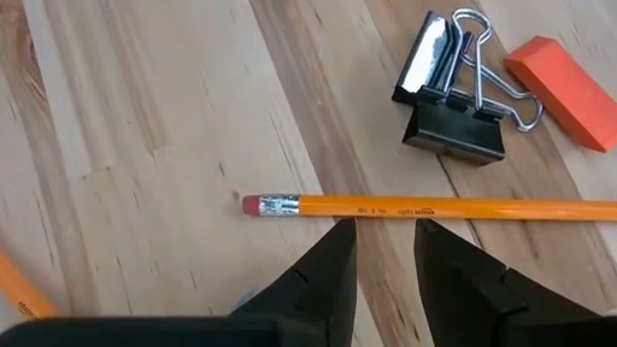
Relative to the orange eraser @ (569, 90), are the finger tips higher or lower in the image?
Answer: In the image, the finger tips appear lower than the orange eraser @ (569, 90).
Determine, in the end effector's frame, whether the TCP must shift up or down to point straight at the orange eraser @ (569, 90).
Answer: Move up.
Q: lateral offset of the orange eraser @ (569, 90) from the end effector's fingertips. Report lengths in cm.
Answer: Just about 6.9 centimetres right.
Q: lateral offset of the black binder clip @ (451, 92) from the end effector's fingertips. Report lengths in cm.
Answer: Just about 2.4 centimetres right.
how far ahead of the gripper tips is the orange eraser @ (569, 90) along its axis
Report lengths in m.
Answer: The orange eraser @ (569, 90): 0.051 metres.
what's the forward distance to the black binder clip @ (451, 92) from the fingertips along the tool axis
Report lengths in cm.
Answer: Looks like 4.8 centimetres.
